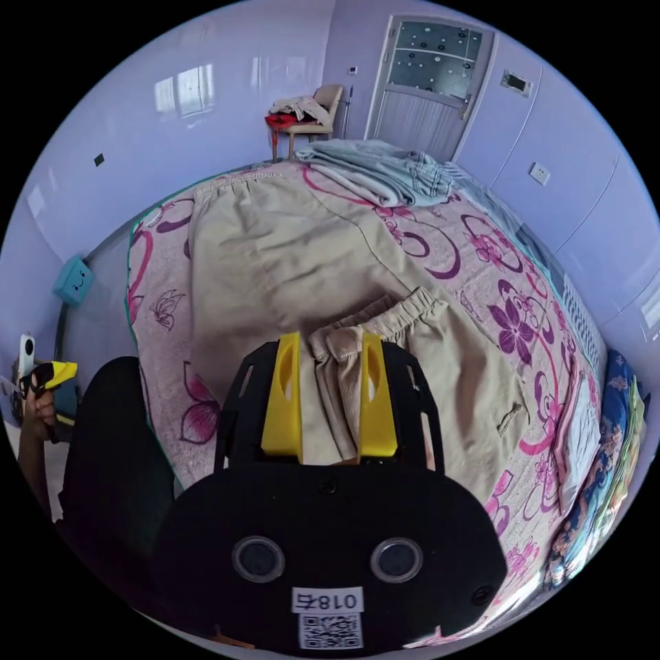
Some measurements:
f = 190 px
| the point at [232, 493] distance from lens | 4.0 cm |
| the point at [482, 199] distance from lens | 60.6 cm |
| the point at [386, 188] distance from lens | 35.8 cm |
